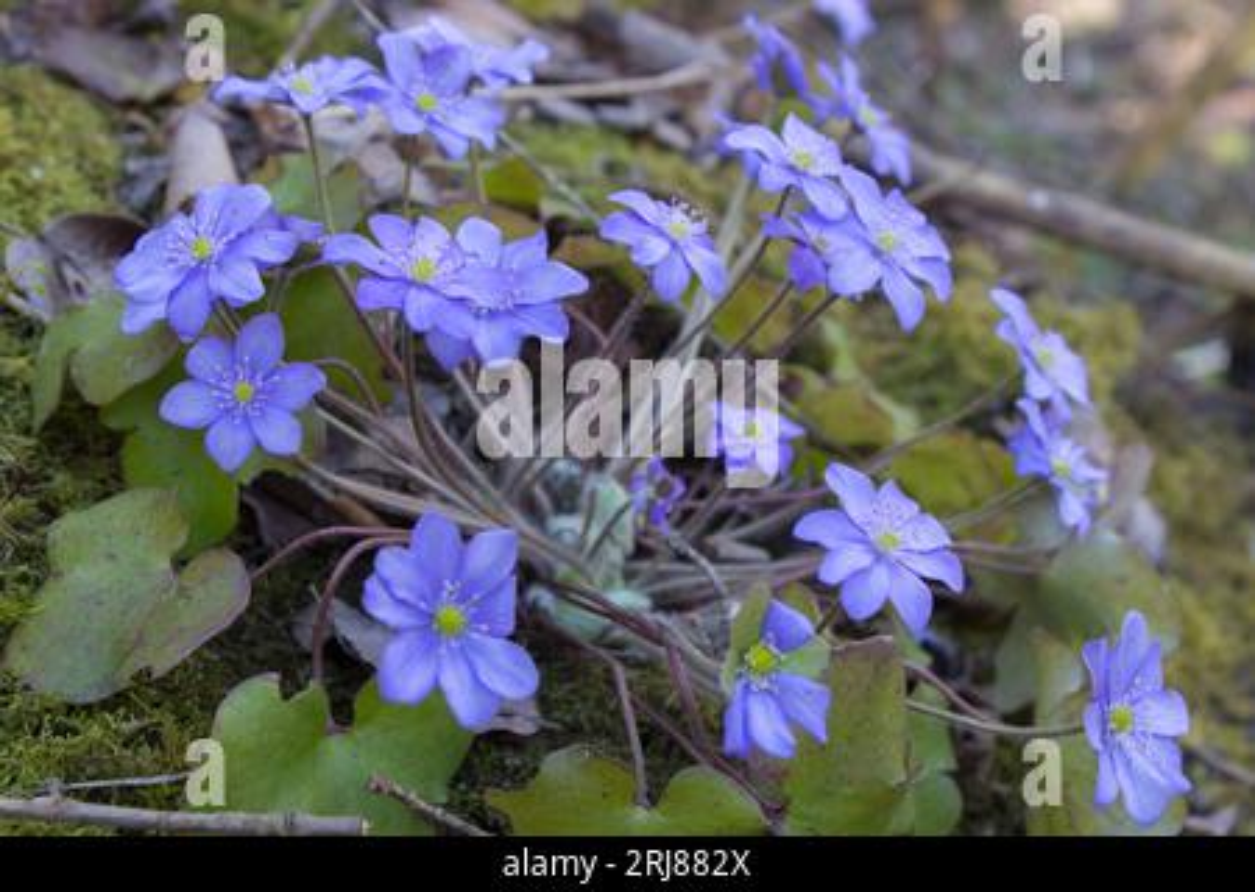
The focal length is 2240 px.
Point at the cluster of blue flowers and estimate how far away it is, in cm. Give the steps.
Position in the image: (1050, 413)
Edge pixels: (1019, 296), (1083, 533)
Apparent size = √((1083 − 1019)² + (533 − 296)²) = 245 px
Actual size ≈ 3.9 cm
Distance from the camera = focal length × actual size ÷ apparent size = 2240 × 3.9 ÷ 245 = 35.7 cm
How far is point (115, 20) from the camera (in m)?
0.42
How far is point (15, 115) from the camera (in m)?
0.39
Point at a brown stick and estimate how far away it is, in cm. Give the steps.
Position in the image: (425, 806)
Edge pixels: (372, 781), (492, 834)
Apparent size = √((492 − 372)² + (834 − 781)²) = 131 px
Actual size ≈ 1.8 cm
Distance from the camera = focal length × actual size ÷ apparent size = 2240 × 1.8 ÷ 131 = 30.8 cm
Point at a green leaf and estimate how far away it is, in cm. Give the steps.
Position in the image: (614, 801)
Edge pixels: (489, 795), (759, 812)
Apparent size = √((759 − 489)² + (812 − 795)²) = 271 px
Actual size ≈ 3.8 cm
Distance from the camera = focal length × actual size ÷ apparent size = 2240 × 3.8 ÷ 271 = 31.4 cm
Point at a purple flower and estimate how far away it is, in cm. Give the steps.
Position in the image: (450, 620)
Edge pixels: (428, 514), (475, 728)
Apparent size = √((475 − 428)² + (728 − 514)²) = 219 px
Actual size ≈ 2.9 cm
Distance from the camera = focal length × actual size ÷ apparent size = 2240 × 2.9 ÷ 219 = 29.7 cm
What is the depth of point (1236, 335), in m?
0.52
